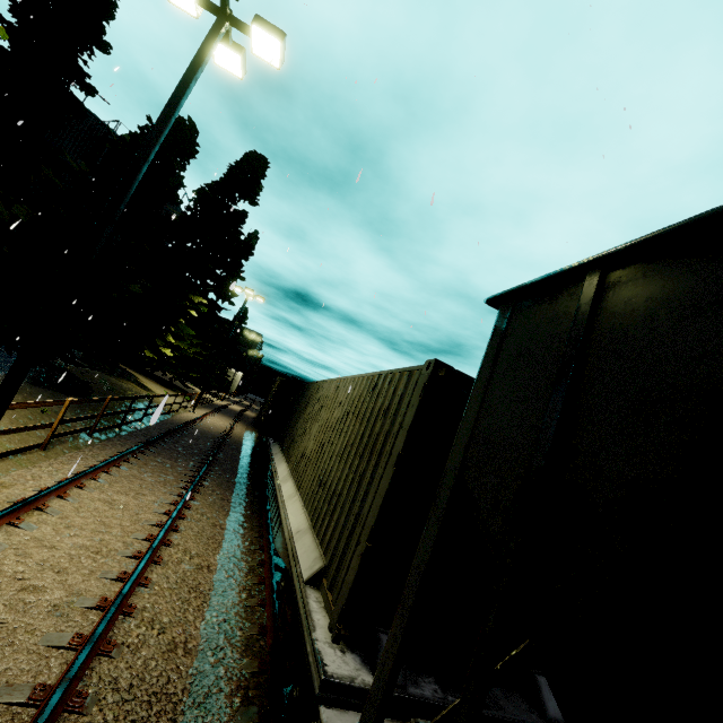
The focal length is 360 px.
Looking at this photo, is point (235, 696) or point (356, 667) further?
point (235, 696)

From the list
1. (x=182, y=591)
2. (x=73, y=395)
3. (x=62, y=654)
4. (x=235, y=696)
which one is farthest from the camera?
(x=73, y=395)

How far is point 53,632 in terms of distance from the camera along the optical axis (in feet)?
12.8

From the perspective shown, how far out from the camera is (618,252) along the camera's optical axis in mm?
1541

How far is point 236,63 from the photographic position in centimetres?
810

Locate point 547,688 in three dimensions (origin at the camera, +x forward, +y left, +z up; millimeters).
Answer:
(3393, -1744, -3069)

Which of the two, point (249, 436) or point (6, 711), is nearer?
point (6, 711)

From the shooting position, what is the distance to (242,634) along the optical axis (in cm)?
507

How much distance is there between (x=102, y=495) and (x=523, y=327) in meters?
8.86

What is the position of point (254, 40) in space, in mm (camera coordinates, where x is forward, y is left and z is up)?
(7383, 2180, 6564)

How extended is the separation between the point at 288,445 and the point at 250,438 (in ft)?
49.3

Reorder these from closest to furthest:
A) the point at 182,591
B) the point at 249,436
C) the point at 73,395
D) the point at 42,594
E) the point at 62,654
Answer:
the point at 62,654, the point at 42,594, the point at 182,591, the point at 73,395, the point at 249,436

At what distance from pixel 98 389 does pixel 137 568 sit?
14.4 meters

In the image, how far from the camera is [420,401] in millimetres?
3467

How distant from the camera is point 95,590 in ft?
15.6

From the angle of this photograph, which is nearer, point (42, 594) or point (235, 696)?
point (235, 696)

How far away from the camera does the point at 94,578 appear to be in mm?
4961

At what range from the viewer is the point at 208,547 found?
23.8 feet

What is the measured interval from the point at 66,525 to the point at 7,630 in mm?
2544

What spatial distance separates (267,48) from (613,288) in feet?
29.5

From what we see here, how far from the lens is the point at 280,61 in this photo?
7609 millimetres

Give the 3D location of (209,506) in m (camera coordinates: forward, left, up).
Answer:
(9.33, 3.92, -3.75)

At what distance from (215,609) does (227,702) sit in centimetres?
172
